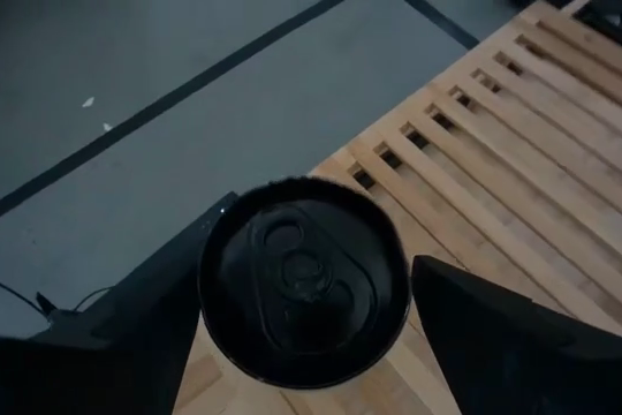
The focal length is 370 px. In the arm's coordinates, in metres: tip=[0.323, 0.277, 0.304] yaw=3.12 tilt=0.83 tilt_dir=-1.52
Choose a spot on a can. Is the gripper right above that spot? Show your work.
Can: pixel (304, 293)
Where the gripper would land: (318, 276)
Offset right in the picture ~ -0.004 m
Offset up in the picture ~ -0.010 m
Picture right, in the arm's axes = (cos(yaw), sin(yaw)) = (cos(3.12), sin(3.12)) = (-1.000, 0.022)
Picture up, in the arm's axes = (-sin(yaw), cos(yaw)) = (-0.022, -1.000)
Move = offset right * picture right + offset up * picture up = -0.004 * (-1.000, 0.022) + (-0.010) * (-0.022, -1.000) = (0.004, 0.010) m
Target = tip + move = (0.323, 0.277) + (0.004, 0.010) = (0.327, 0.287) m
Distance to move = sqrt(0.004**2 + 0.010**2) = 0.011 m
Lined up (within 0.02 m)? 0.011 < 0.02, so yes
